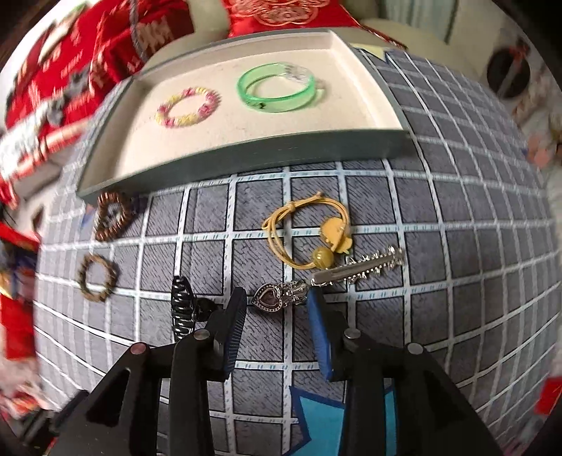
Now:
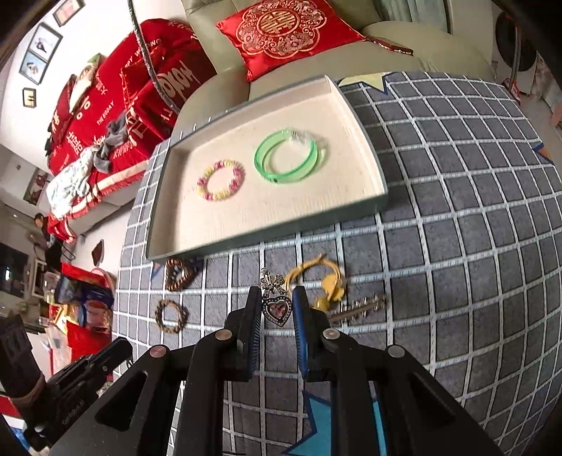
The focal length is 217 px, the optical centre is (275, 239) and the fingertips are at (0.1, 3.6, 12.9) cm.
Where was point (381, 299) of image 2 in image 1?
[397, 253]
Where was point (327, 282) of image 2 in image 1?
[329, 228]
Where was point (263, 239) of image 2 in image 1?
[237, 171]
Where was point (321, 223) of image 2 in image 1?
[317, 158]
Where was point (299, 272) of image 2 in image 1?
[287, 211]
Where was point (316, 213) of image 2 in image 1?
[316, 132]
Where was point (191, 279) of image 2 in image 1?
[129, 224]
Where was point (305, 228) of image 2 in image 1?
[296, 162]
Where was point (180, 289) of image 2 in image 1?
[111, 238]
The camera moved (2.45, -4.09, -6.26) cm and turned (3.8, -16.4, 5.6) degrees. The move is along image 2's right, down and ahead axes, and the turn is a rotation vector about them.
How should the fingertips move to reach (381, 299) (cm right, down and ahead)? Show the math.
Same point in image 1: (397, 253)
Lens distortion: large, but it mostly cancels out here
Corrected for the turn = (397, 253) rotated by (-3.8, 16.4, -5.6) degrees = (501, 254)
Shift in x = 501 - 381 = 120 px
Pixels from centre = 501 - 275 = 226 px
Depth = (focal length × move right - pixels from centre × move ahead) / shift = (217 × 2.45 - 226 × (-6.26)) / 120 = (531.65 - (-1414.76)) / 120 = 1946.41 / 120 = 16.2 cm
Right of the camera ≈ 8.9 cm
Down from the camera ≈ 5.1 cm
From the fingertips = (right, down, depth) - fingertips = (8.9, 5.1, 16.2) - (0.1, 3.6, 12.9) = (8.8, 1.5, 3.3) cm
Would closing now pinch that exact spot? no
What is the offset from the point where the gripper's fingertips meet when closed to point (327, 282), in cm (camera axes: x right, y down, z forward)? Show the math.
Same point in image 1: (329, 228)
Lens distortion: small
Corrected for the turn = (329, 228) rotated by (-3.8, 16.4, -5.6) degrees = (401, 233)
Shift in x = 401 - 327 = 74 px
Pixels from centre = 401 - 275 = 126 px
Depth = (focal length × move right - pixels from centre × move ahead) / shift = (217 × 2.45 - 126 × (-6.26)) / 74 = (531.65 - (-788.76)) / 74 = 1320.41 / 74 = 17.8 cm
Right of the camera ≈ 4.5 cm
Down from the camera ≈ 3.6 cm
From the fingertips = (right, down, depth) - fingertips = (4.5, 3.6, 17.8) - (0.1, 3.6, 12.9) = (4.4, 0.0, 4.9) cm
Would closing now pinch that exact spot? no
